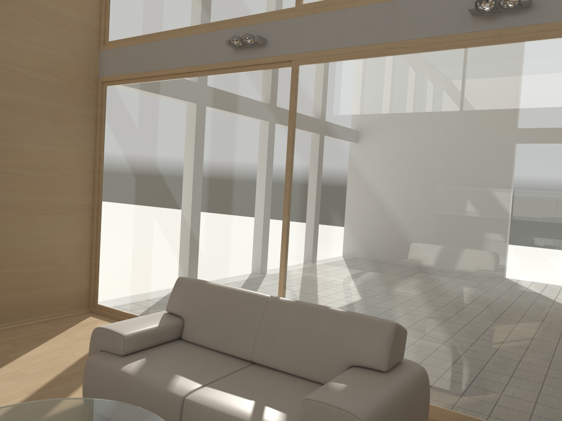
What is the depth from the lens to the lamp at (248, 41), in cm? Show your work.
Edges: (225, 43), (265, 38)
Physical size across the view ≈ 35.3 cm
Size in the image = √((265 - 225)² + (43 - 38)²) = 40 px
Focal length ≈ 490 px
Distance from the camera = focal length × physical size / size in the image = 490 × 35.3 / 40 = 432.4 cm
